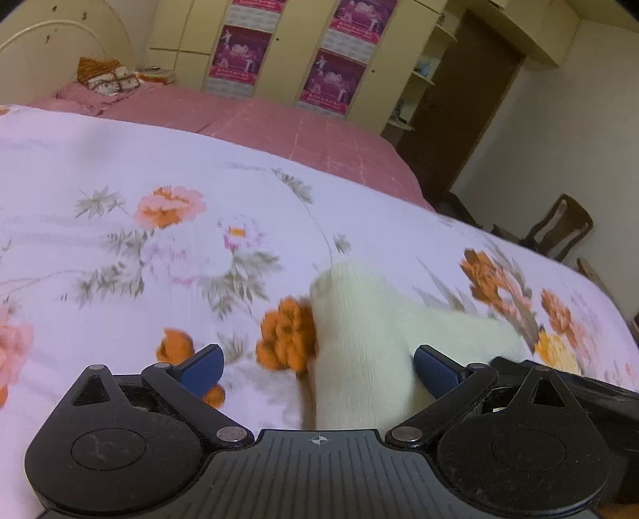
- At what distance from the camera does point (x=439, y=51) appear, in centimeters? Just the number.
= 195.8
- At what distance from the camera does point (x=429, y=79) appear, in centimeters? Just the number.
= 216.3
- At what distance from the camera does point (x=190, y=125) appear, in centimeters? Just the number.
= 101.3
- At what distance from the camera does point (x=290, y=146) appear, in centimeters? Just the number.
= 106.5
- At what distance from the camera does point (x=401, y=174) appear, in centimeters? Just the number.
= 135.0
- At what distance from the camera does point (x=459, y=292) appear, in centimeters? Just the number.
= 28.5
